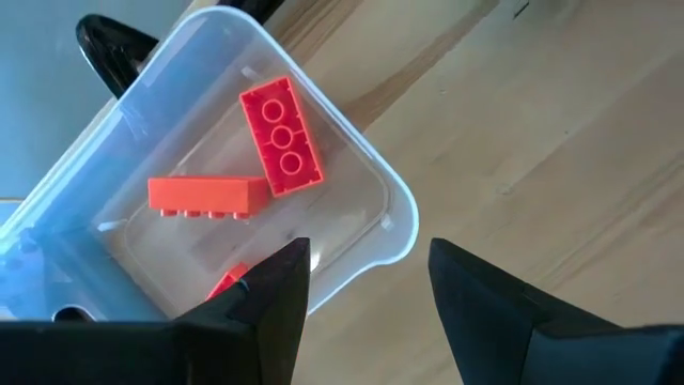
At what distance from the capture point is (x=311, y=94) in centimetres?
22.1

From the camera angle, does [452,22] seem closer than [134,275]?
Yes

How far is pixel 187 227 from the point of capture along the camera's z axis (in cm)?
24.4

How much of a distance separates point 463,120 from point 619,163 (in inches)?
3.66

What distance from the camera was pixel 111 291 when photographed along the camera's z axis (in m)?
0.238

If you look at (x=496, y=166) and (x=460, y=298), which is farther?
(x=496, y=166)

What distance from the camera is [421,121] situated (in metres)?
0.214

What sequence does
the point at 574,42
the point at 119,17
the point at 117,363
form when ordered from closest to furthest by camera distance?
the point at 117,363 → the point at 574,42 → the point at 119,17

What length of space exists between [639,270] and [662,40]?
0.132 meters

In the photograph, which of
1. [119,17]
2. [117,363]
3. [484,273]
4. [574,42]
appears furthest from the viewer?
[119,17]

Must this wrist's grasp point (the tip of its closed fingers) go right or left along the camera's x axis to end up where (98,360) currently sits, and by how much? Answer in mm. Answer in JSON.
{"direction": "left", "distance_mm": 36}

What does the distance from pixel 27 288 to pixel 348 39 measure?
0.811 ft

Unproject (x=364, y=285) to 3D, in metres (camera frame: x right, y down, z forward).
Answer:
(0.014, 0.059, 0.231)

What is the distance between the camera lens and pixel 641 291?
205 mm

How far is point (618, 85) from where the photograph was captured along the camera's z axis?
7.72 inches

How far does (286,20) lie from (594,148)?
202mm

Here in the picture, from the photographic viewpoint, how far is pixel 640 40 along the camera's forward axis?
0.192 m

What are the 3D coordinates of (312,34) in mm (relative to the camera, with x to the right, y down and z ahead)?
(-20, -102, 218)

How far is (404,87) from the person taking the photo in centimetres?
21.3

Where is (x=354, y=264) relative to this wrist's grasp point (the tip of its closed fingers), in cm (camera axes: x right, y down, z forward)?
(-0.4, 2.5, 11.3)

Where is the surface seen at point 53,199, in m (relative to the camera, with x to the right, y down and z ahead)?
(-0.165, 0.002, 0.195)

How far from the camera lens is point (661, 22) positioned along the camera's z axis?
0.190m

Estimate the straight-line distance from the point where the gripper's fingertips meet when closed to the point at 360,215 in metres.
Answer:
0.117

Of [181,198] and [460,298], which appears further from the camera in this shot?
[181,198]

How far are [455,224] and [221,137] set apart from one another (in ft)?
0.536

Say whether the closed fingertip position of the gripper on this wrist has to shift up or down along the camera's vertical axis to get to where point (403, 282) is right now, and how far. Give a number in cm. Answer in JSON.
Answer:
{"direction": "down", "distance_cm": 3.8}

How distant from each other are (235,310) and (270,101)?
16.0cm
